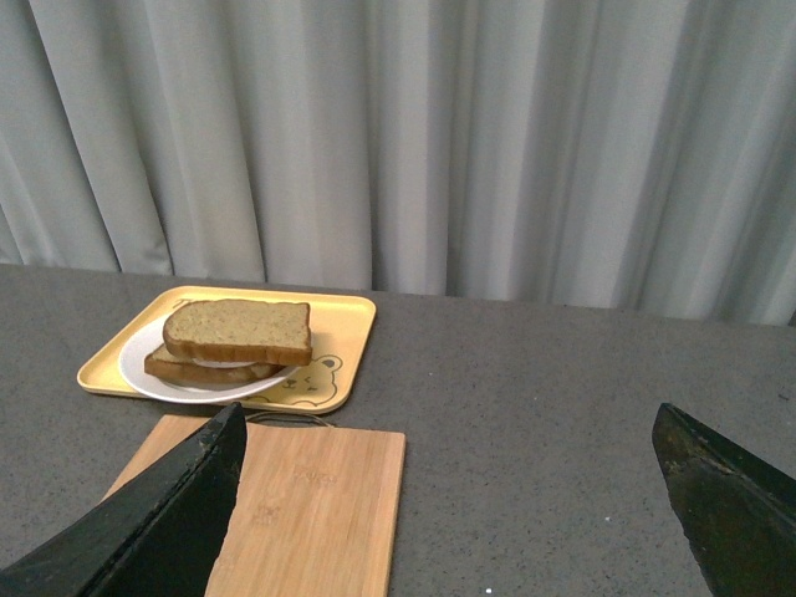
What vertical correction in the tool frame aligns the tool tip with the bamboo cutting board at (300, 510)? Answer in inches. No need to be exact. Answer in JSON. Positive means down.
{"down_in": 10}
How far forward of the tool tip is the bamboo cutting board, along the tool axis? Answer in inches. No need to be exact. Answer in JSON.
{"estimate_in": 7}
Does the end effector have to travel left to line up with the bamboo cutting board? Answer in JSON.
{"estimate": true}
